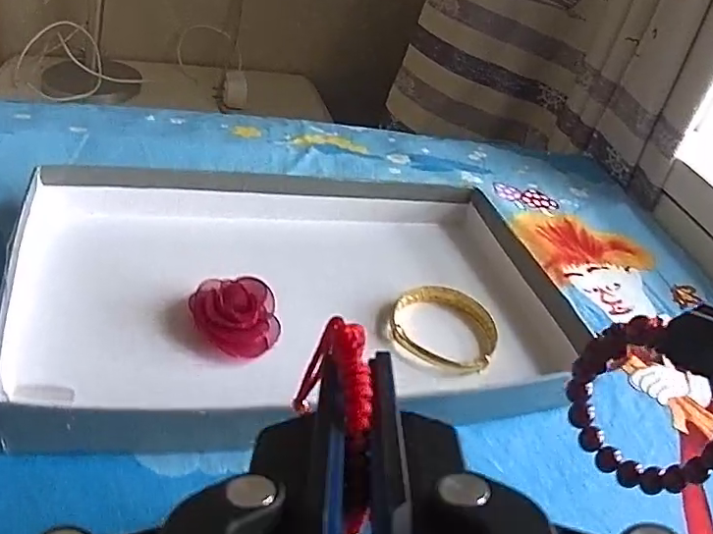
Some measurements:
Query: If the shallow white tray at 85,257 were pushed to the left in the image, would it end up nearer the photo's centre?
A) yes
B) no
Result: B
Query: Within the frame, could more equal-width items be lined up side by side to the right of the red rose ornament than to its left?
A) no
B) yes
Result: B
